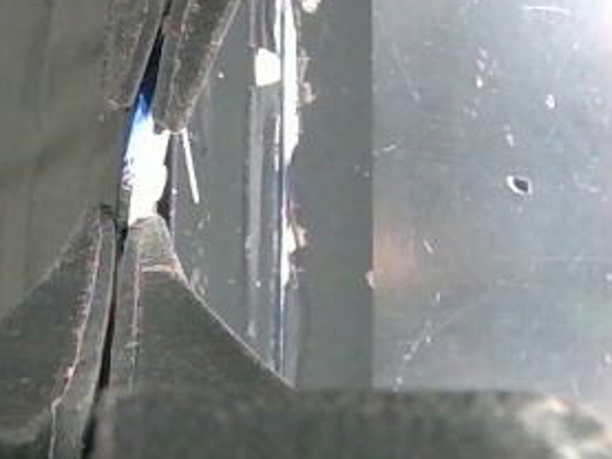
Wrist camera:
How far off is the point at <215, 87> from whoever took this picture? Roughly 371 mm.
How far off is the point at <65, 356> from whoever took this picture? Roughly 85 mm.
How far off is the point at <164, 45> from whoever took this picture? Roughly 118 mm.
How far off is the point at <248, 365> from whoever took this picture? Roughly 86 mm.
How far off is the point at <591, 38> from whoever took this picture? Roughly 607 mm.
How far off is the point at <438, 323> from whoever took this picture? Roughly 482 mm.
